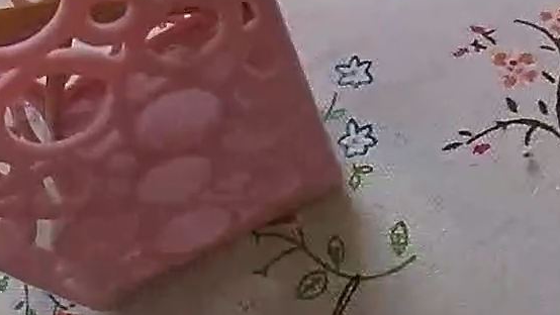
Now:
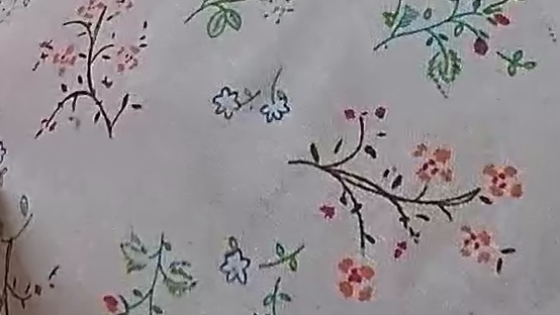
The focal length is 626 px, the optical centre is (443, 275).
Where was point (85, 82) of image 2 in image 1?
[552, 115]
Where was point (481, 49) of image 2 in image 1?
out of view
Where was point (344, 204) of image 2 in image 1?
out of view
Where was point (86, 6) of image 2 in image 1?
[555, 16]
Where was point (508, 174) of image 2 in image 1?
out of view
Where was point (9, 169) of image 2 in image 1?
[379, 172]
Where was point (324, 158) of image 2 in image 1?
out of view
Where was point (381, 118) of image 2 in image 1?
out of view
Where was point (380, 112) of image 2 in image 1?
out of view
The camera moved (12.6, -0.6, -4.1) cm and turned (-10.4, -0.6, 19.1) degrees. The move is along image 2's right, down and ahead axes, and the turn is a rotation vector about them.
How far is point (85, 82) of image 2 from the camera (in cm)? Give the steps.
Match in image 1: (552, 115)
Lens distortion: too large to triangulate
Depth ~ 17.4 cm
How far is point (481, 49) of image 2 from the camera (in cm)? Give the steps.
Match in image 1: out of view, so can't triangulate
Depth ~ 16.3 cm
